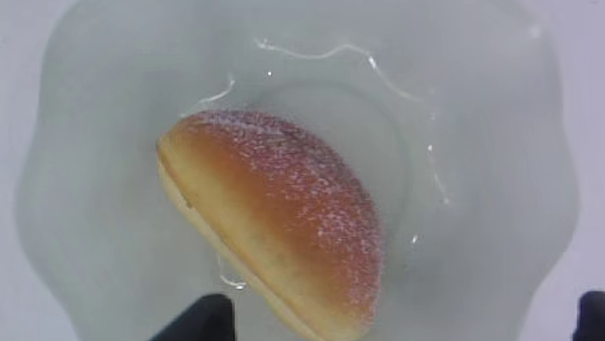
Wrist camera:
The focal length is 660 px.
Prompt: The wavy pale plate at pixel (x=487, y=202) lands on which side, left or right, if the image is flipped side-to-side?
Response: Left.

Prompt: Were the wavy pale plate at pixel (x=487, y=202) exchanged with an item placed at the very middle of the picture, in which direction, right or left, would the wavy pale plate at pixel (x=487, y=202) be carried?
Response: Left.

